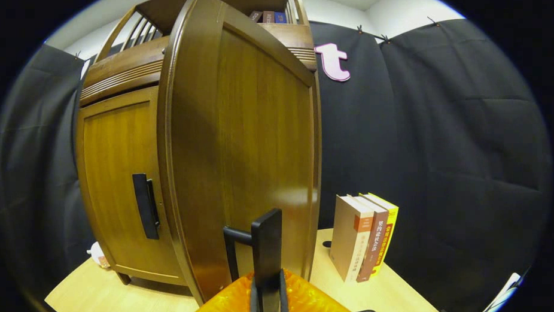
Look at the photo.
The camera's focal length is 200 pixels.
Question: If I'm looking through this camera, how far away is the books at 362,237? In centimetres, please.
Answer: roughly 45.1 cm

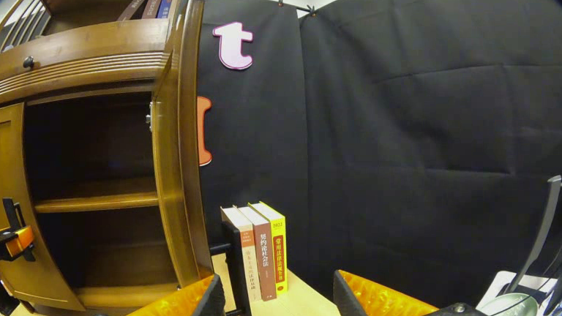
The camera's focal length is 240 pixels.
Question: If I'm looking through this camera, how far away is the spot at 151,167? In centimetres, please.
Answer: roughly 72.2 cm

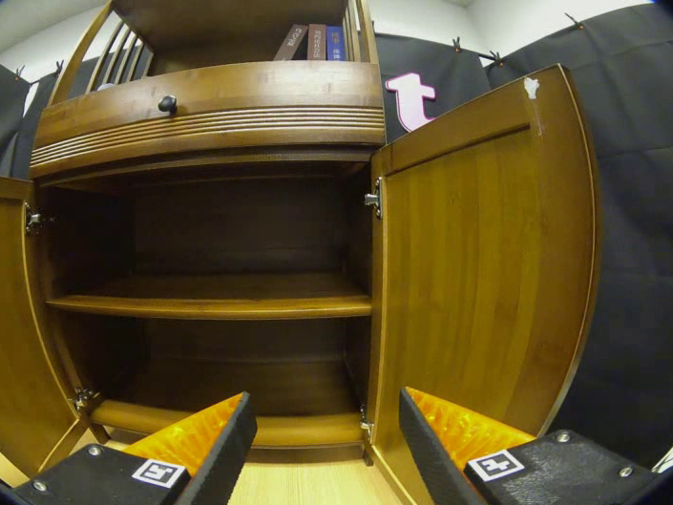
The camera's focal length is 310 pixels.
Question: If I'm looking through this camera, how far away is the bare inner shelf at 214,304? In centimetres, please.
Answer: roughly 43.3 cm

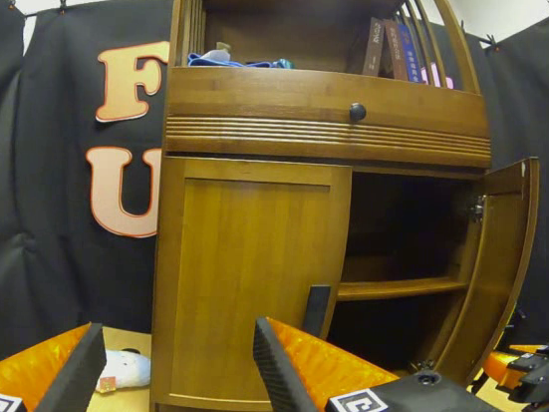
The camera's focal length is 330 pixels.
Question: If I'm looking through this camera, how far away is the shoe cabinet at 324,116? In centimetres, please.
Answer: roughly 45.9 cm

